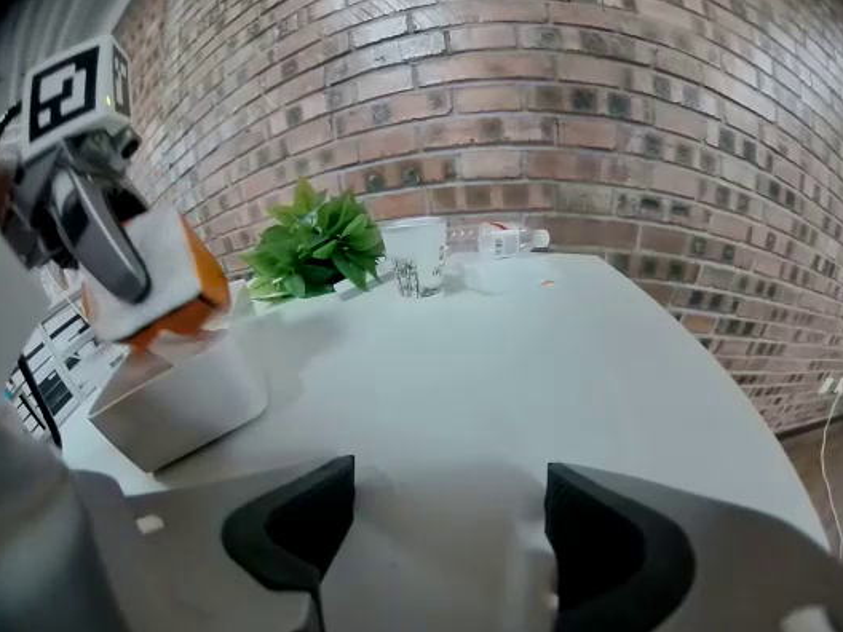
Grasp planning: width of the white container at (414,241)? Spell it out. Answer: Six centimetres
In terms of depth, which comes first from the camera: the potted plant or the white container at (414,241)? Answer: The white container
